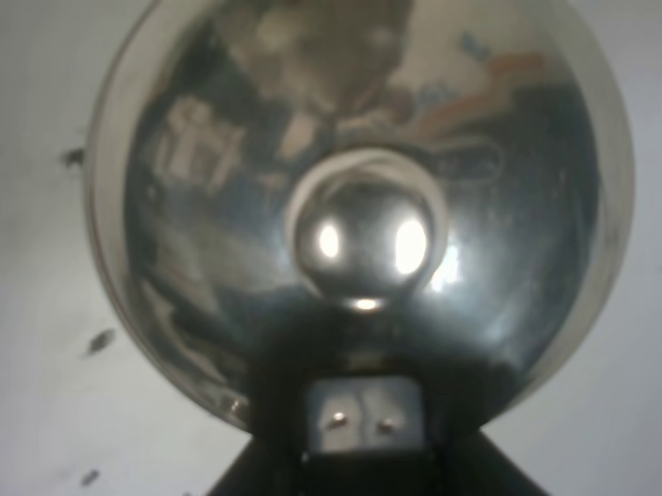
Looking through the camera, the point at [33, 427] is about 0.25 metres away.
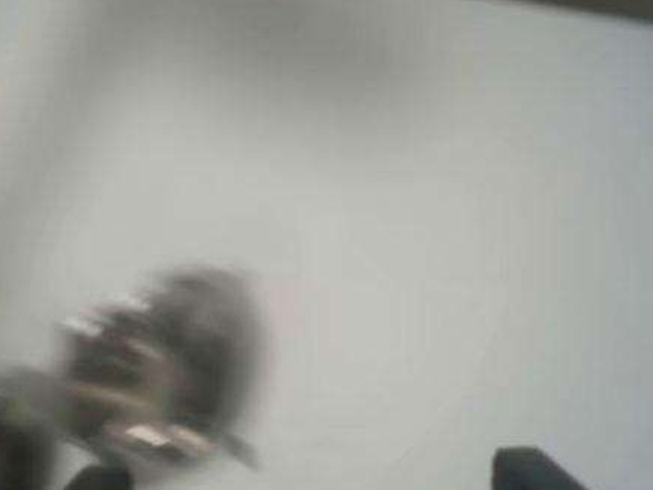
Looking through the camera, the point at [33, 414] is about 0.43 metres away.
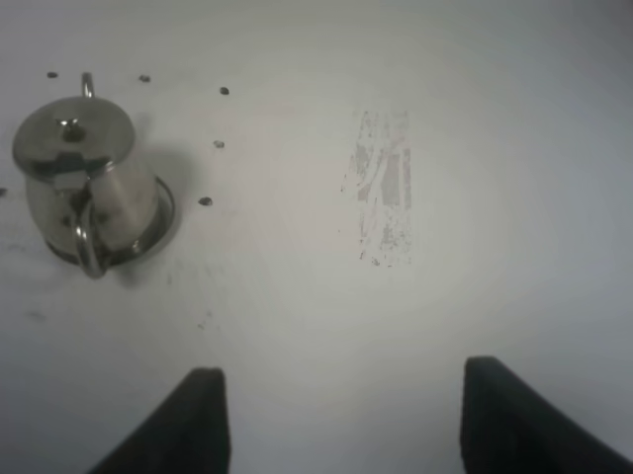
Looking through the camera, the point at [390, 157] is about 0.50 metres away.
